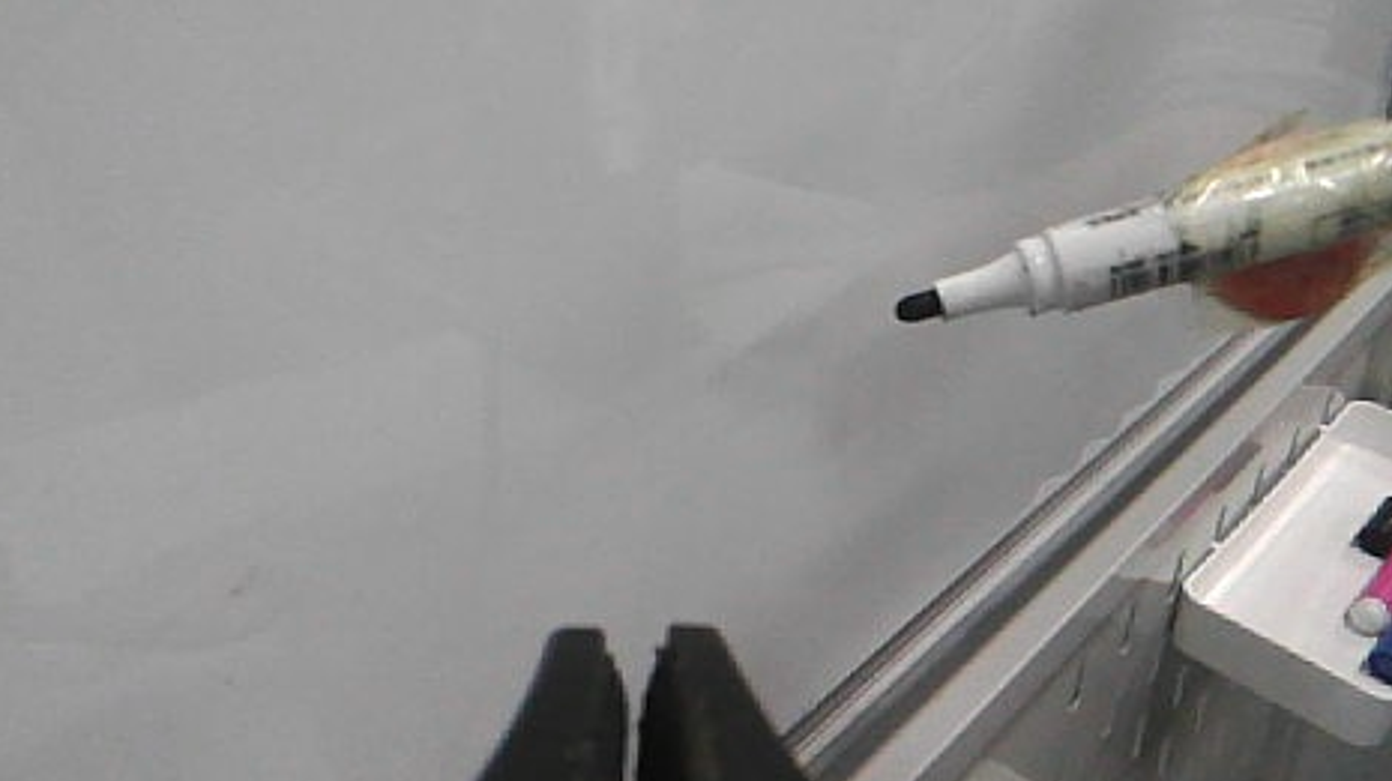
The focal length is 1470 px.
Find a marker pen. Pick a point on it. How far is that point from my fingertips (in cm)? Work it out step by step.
Where the fingertips would meet: at (629, 734), depth: about 11.6 cm
Marker pen: at (1327, 187), depth: about 24.4 cm
Ahead = object depth - fingertip depth = 24.4 - 11.6 = 12.8 cm
Right of the fingertips: about 11.4 cm
Down from the fingertips: about -5.4 cm
Total distance = sqrt(ahead^2 + right^2 + down^2) = sqrt(12.8^2 + 11.4^2 + (-5.4)^2) = 18.0 cm
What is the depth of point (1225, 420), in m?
0.538
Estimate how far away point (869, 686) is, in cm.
36.2
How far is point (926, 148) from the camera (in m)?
0.299
